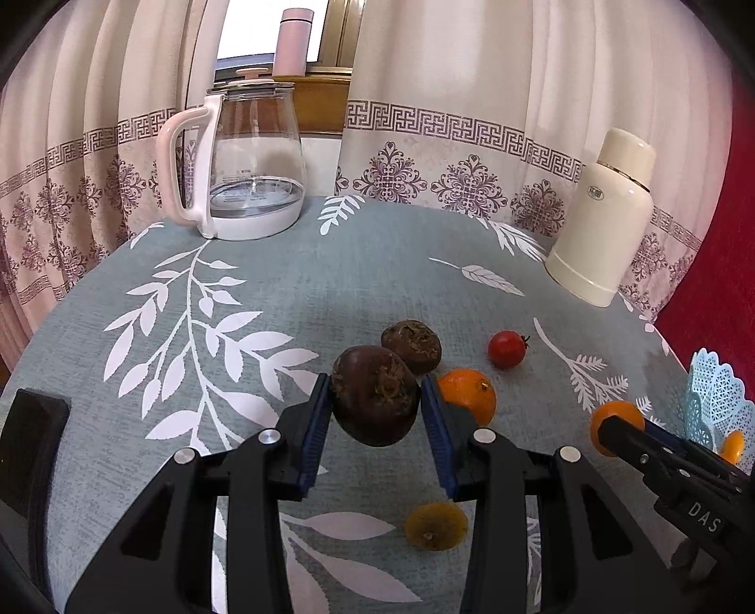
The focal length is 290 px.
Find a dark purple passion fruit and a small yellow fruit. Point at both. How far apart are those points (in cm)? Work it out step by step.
Dark purple passion fruit: at (375, 395), depth: about 10.6 cm
Small yellow fruit: at (435, 525), depth: about 9.9 cm
Difference in the image plane: about 6.7 cm
Depth difference = 10.6 - 9.9 = 0.7 cm
Distance = sqrt(difference in the image plane^2 + depth difference^2) = sqrt(6.7^2 + 0.7^2) = 6.7 cm
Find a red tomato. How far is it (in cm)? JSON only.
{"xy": [506, 348], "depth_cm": 20.0}
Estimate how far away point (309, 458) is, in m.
0.07
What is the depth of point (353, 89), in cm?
35.8
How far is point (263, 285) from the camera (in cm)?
24.2
